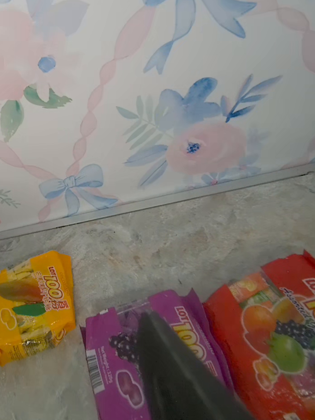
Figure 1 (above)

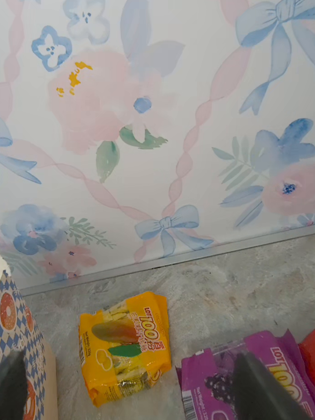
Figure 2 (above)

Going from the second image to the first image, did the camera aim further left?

no

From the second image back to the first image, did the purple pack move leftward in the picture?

yes

